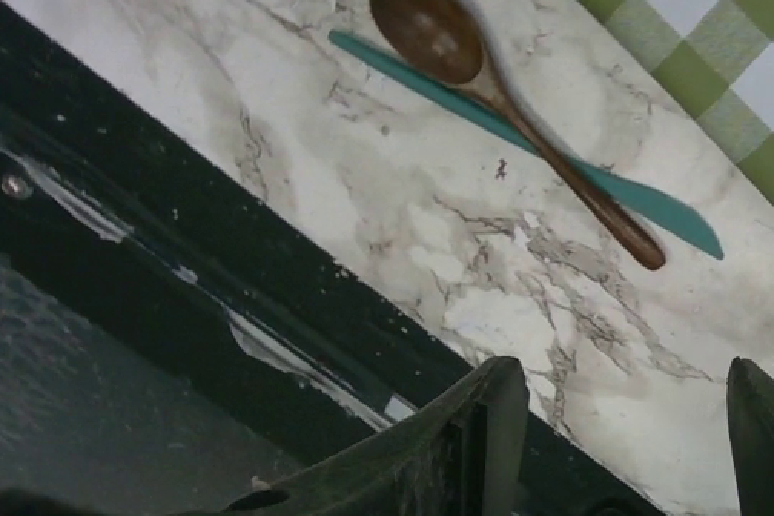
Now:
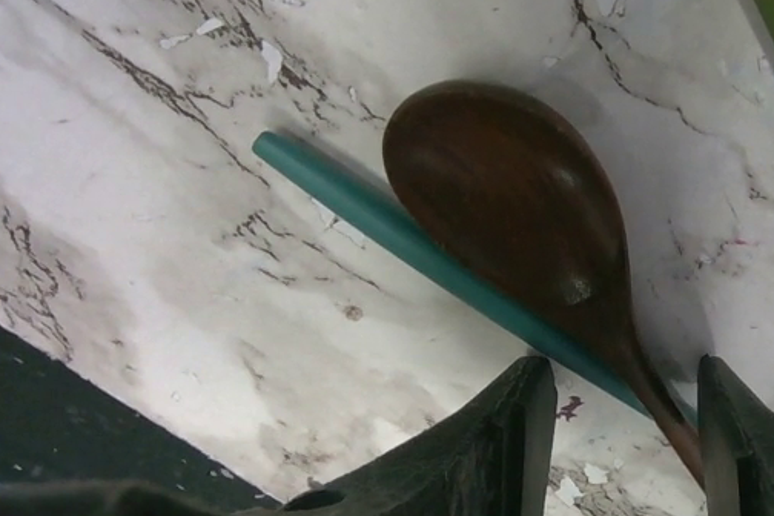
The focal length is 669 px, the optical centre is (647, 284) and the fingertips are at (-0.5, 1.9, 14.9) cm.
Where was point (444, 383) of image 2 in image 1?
[435, 167]
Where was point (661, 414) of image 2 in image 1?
[552, 158]
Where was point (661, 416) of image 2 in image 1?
[552, 161]
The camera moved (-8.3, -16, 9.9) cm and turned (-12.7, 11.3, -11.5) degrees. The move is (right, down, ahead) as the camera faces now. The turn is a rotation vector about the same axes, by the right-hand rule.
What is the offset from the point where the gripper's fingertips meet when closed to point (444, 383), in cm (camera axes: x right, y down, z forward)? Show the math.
Same point in image 1: (435, 167)
Lens distortion: small
With the camera's turn undone = (435, 167) rotated by (12.7, -11.3, 11.5) degrees = (304, -76)
Disparity in y = -76 − 383 = -459 px
Pixels from centre = -76 − 284 = -360 px
Depth = (focal length × move down − pixels from centre × move ahead) / disparity = (669 × (-16) − (-360) × 9.9) / (-459) = (-10704 − (-3564)) / (-459) = -7140 / (-459) = 15.6 cm
Right of the camera = (x − centre x) × depth / focal length = (444 − 647) × 15.6 / 669 = -4.7 cm
Down from the camera = (y − centre y) × depth / focal length = (383 − 284) × 15.6 / 669 = 2.3 cm
Offset = (right, down, depth) − fingertips = (-4.7, 2.3, 15.6) − (-0.5, 1.9, 14.9) = (-4.2, 0.4, 0.7) cm
Would closing now pinch that exact spot? maybe
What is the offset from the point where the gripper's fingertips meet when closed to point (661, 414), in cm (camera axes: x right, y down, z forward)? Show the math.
Same point in image 1: (552, 158)
Lens distortion: small
With the camera's turn undone = (552, 158) rotated by (12.7, -11.3, 11.5) degrees = (446, -48)
Disparity in y = -48 − 414 = -462 px
Pixels from centre = -48 − 284 = -332 px
Depth = (focal length × move down − pixels from centre × move ahead) / disparity = (669 × (-16) − (-332) × 9.9) / (-462) = (-10704 − (-3286.8)) / (-462) = -7417.2 / (-462) = 16.1 cm
Right of the camera = (x − centre x) × depth / focal length = (661 − 647) × 16.1 / 669 = 0.3 cm
Down from the camera = (y − centre y) × depth / focal length = (414 − 284) × 16.1 / 669 = 3.1 cm
Offset = (right, down, depth) − fingertips = (0.3, 3.1, 16.1) − (-0.5, 1.9, 14.9) = (0.8, 1.2, 1.2) cm
Would closing now pinch that exact spot? maybe
